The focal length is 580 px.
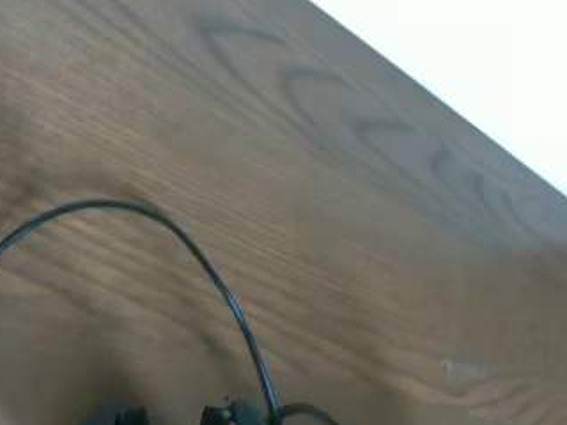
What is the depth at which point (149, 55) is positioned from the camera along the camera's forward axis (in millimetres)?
410

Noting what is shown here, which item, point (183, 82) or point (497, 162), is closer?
point (183, 82)

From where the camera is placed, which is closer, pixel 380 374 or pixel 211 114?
pixel 211 114

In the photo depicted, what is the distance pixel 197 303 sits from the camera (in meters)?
0.40

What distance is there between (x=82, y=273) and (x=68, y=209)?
4.0 cm

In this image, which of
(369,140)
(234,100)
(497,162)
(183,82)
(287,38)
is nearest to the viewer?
(183,82)

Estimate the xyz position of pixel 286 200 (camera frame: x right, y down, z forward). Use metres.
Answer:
(0.000, -0.009, 0.487)

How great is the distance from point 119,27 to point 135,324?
0.681 ft

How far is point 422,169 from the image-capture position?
2.163 feet

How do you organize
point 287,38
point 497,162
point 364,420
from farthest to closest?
1. point 497,162
2. point 287,38
3. point 364,420

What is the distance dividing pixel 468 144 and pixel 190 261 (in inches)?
18.44

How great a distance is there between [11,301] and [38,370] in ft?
0.14

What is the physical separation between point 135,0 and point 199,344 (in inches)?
9.88

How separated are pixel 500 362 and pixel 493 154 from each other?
263mm

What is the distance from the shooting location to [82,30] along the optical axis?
37.2cm

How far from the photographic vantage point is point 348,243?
0.54m

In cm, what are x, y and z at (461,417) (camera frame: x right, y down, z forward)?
(17.5, 20.7, 61.5)

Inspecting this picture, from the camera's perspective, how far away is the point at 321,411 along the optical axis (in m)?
0.47

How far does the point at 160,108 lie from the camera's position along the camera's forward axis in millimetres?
408

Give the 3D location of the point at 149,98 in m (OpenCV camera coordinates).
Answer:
(-0.096, -0.081, 0.402)

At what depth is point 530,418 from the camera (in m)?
0.72

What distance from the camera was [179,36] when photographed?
0.44 metres

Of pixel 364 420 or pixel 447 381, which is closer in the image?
pixel 364 420
